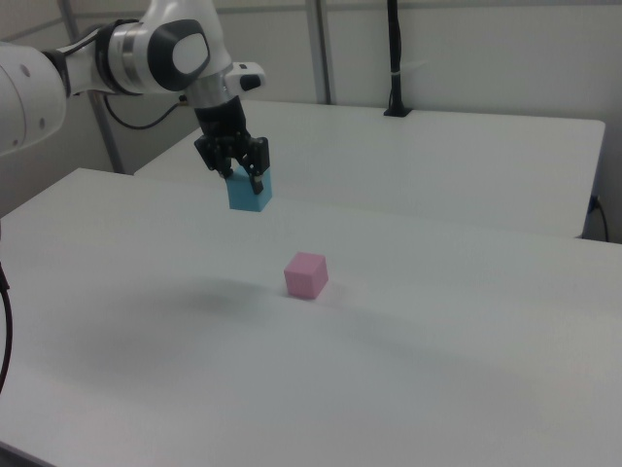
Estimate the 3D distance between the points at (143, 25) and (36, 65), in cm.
21.2
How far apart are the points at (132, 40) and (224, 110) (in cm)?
18.1
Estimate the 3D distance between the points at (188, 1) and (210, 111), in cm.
16.8
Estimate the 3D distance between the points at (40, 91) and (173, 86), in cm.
22.2
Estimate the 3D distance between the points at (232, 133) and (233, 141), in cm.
1.6
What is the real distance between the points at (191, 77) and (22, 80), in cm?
26.6
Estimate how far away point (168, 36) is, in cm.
78.5
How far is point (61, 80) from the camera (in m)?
0.66
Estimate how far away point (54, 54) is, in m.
0.77
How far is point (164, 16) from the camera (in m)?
0.80
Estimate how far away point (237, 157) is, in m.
0.98
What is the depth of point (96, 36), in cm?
82.8
